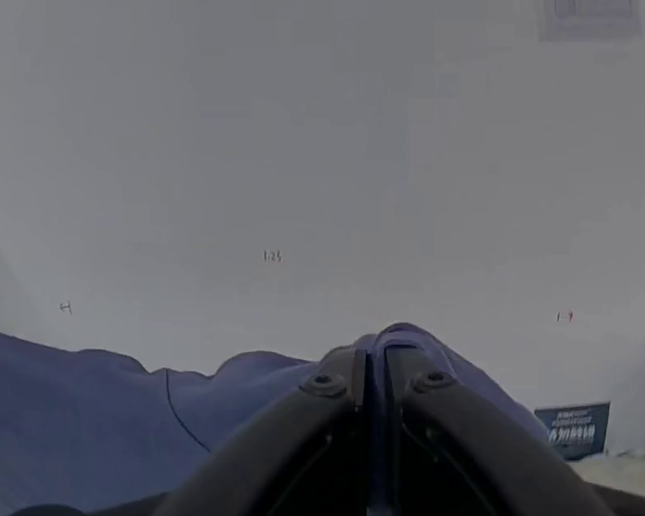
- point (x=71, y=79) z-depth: 1041 mm
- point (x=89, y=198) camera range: 1092 mm
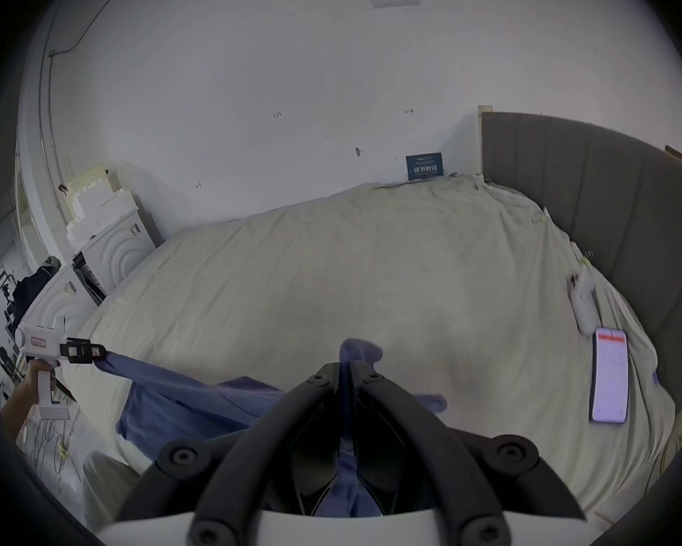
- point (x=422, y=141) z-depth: 887 mm
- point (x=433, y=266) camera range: 439 mm
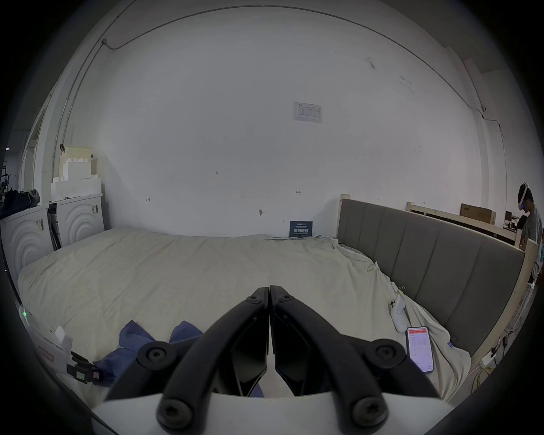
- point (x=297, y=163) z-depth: 1119 mm
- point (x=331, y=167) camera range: 1134 mm
